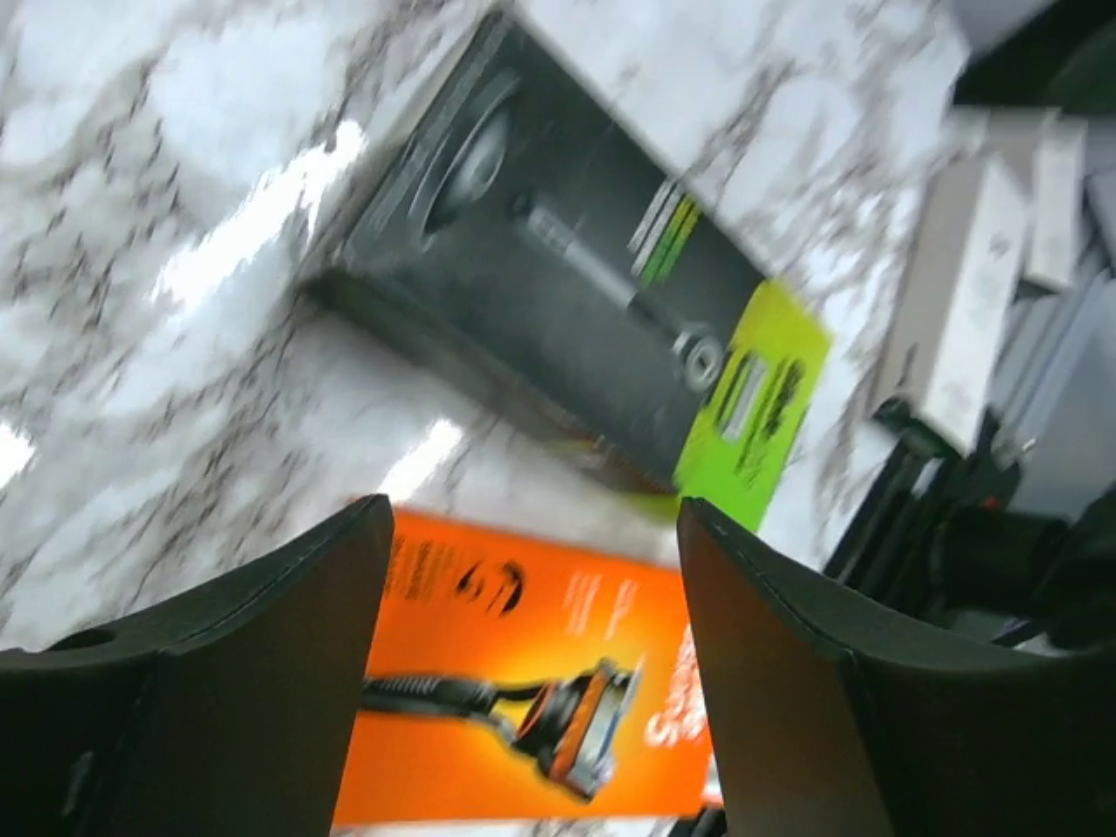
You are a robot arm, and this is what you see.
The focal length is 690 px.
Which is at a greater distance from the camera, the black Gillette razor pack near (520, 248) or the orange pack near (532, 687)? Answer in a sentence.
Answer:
Of the black Gillette razor pack near (520, 248) and the orange pack near (532, 687), the more remote from the camera is the orange pack.
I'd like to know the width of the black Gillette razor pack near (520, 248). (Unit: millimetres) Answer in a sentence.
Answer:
A grasp on the black Gillette razor pack near (520, 248) requires a jaw opening of about 100 millimetres.
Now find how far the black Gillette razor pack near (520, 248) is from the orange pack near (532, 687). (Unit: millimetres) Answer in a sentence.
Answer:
The orange pack near (532, 687) and the black Gillette razor pack near (520, 248) sit about 154 millimetres from each other.
